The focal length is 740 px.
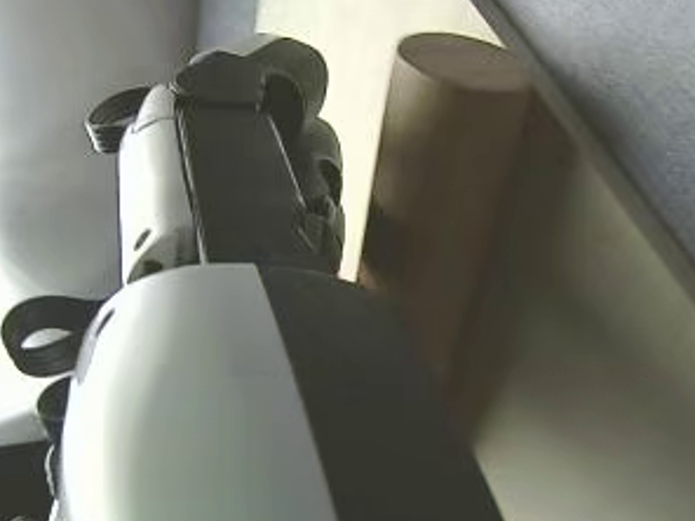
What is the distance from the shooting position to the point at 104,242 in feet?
1.43

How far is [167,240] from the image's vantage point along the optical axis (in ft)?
0.32

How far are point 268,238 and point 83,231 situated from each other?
35.7 centimetres

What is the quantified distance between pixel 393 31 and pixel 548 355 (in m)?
0.09

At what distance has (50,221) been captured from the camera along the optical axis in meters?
0.41

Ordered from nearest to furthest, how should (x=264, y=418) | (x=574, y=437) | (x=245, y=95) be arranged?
(x=264, y=418) < (x=245, y=95) < (x=574, y=437)

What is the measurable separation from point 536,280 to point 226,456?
4.00 inches

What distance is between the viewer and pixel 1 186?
394 mm

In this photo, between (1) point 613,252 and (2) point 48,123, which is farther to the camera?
(2) point 48,123

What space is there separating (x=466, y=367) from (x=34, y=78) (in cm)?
27.6

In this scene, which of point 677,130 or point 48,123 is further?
point 48,123

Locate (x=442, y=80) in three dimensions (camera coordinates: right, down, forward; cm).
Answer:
(1.5, -2.8, 12.5)

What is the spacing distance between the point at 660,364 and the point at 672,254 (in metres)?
0.02

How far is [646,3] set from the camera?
128mm

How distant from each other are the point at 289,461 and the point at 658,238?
0.09 m

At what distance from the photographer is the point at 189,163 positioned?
10.6 cm

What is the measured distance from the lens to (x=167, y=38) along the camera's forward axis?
0.36 m

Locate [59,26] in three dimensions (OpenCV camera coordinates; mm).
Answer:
(-125, -100, 349)

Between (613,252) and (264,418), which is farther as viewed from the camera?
(613,252)

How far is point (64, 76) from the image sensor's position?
365 mm

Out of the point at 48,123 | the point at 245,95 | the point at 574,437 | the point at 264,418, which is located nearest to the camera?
the point at 264,418

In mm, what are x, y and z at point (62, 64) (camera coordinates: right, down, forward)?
(-129, -87, 361)

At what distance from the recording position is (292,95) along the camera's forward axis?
0.14 m
